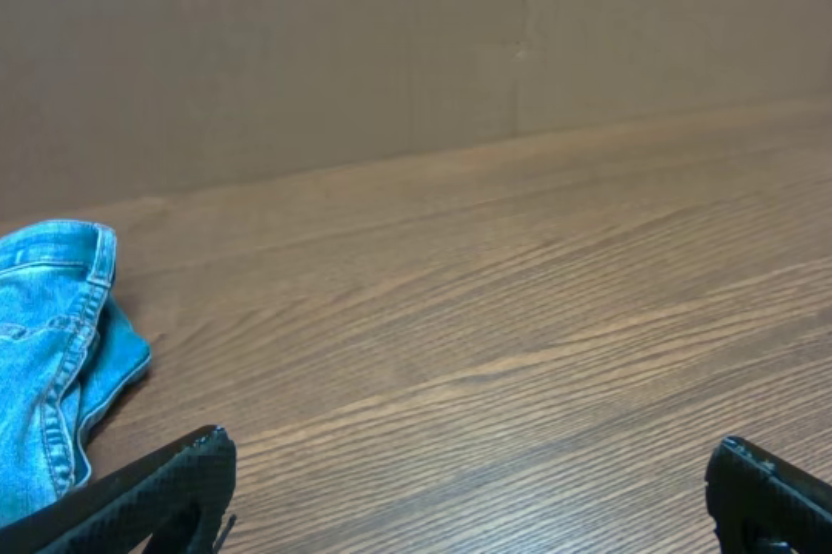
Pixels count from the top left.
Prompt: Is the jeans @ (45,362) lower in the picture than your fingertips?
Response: No.

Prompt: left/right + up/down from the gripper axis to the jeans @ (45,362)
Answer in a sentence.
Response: It's 23.7 centimetres to the left and 9.0 centimetres down in the gripper's frame.

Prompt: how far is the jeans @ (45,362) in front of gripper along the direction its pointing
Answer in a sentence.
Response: I'd say 15.4 centimetres.

